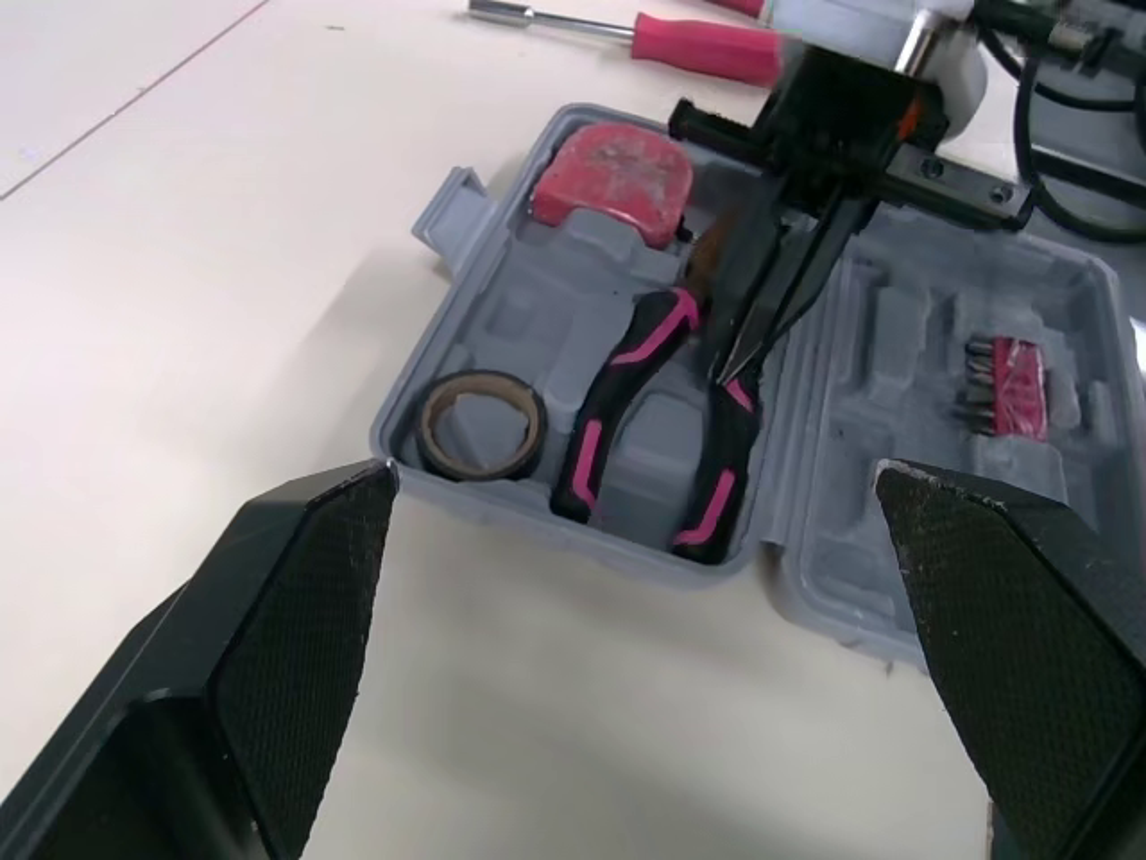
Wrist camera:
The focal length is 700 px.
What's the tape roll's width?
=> Roughly 4.1 cm.
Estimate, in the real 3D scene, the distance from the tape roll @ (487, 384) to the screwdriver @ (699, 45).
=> Roughly 24.2 cm.
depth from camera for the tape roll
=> Roughly 23.7 cm.
